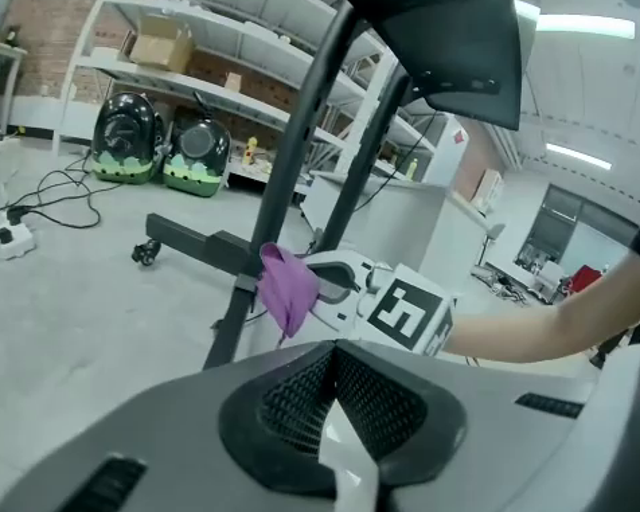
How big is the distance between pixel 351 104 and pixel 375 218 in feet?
4.64

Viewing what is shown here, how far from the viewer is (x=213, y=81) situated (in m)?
1.27

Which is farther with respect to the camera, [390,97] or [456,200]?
[456,200]

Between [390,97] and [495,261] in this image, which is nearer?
[390,97]

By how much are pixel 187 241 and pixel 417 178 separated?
87.16 inches

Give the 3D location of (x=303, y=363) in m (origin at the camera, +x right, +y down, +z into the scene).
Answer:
(-0.008, 0.049, 0.087)

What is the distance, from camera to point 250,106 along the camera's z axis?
104.0cm

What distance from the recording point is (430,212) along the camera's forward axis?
1.816ft

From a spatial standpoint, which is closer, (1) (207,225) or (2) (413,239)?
(2) (413,239)

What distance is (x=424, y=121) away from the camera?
189.5cm

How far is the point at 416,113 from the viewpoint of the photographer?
6.348ft

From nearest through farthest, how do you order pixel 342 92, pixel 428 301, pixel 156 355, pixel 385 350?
1. pixel 385 350
2. pixel 428 301
3. pixel 156 355
4. pixel 342 92

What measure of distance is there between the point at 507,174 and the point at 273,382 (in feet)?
19.77

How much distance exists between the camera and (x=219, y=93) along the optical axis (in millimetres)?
918

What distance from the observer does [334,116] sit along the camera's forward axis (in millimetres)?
1757

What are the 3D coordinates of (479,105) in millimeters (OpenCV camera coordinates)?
(351, -331, 305)

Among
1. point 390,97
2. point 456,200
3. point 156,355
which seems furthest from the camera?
point 456,200

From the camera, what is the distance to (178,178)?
85.7 centimetres

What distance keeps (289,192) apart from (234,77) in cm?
133.7

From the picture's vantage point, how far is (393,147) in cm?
216.5

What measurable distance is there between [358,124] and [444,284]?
4.228 ft

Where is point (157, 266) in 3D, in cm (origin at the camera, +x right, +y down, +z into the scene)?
(-39.0, 3.1, 42.2)

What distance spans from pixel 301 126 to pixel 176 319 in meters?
0.40
